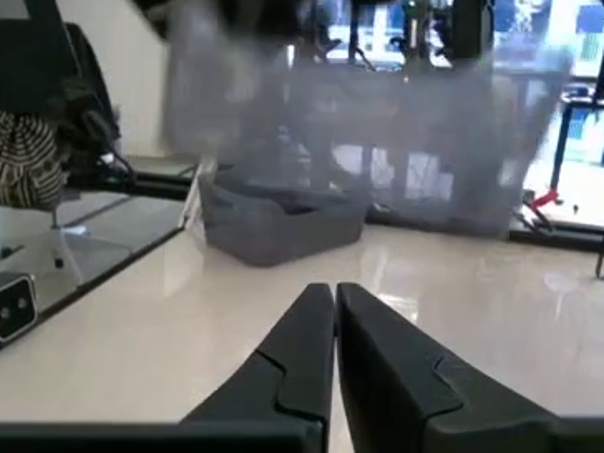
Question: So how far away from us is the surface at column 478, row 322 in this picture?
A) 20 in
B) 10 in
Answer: A

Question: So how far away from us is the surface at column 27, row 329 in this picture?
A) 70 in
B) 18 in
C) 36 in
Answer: B

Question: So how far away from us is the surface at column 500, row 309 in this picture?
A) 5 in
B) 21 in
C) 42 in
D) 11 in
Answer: B

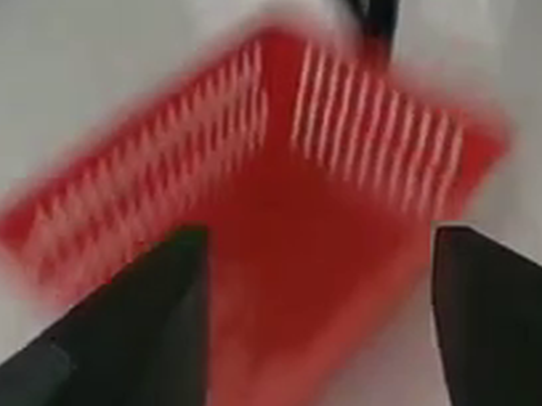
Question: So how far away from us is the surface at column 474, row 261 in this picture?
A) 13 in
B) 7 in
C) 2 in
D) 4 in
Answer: D

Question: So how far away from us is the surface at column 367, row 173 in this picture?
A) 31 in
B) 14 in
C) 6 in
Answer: B

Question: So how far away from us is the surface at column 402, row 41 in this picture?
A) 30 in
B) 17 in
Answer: B

